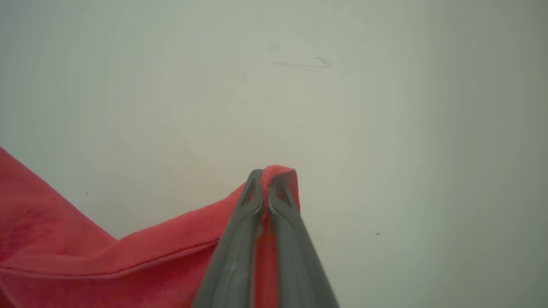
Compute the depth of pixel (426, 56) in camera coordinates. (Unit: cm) 37.1
